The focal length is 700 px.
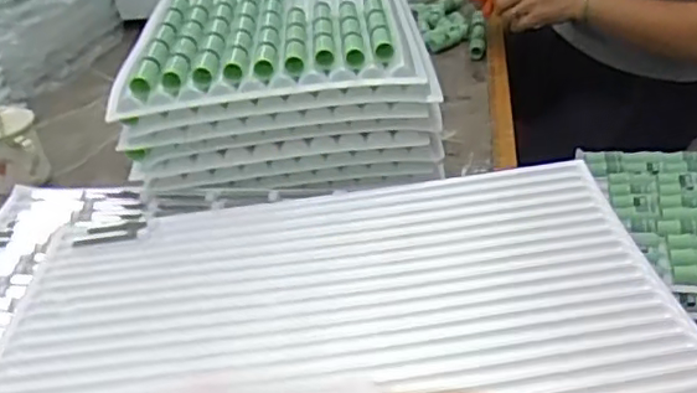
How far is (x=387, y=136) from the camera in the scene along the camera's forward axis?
2.327ft

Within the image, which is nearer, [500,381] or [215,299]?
[500,381]

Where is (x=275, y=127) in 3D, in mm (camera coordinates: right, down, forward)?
(-70, -67, 695)

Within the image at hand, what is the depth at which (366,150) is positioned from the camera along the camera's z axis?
2.355 feet

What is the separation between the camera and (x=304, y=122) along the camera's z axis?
0.70 meters

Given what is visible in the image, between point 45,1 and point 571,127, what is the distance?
0.87m

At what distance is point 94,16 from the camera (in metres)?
1.35

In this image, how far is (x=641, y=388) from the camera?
0.41m

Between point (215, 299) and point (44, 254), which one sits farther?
point (44, 254)

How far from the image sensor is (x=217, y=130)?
2.285 ft

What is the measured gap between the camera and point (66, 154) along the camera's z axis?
101.2 centimetres

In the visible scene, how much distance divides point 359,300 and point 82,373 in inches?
7.96

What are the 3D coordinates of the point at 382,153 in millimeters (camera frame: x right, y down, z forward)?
(36, -44, 720)

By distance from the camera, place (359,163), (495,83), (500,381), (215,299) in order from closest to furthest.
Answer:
1. (500,381)
2. (215,299)
3. (359,163)
4. (495,83)

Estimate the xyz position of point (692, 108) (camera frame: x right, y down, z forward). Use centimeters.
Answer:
(59.1, -15.2, 115.7)

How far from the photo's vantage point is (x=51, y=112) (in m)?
1.14

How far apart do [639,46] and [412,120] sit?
548 mm

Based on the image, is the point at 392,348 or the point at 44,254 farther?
the point at 44,254

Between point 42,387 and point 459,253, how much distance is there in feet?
1.06

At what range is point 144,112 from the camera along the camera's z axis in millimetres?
688

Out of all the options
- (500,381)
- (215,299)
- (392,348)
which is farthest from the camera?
(215,299)

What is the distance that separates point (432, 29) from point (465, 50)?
0.305ft

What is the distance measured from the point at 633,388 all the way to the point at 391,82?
1.234ft
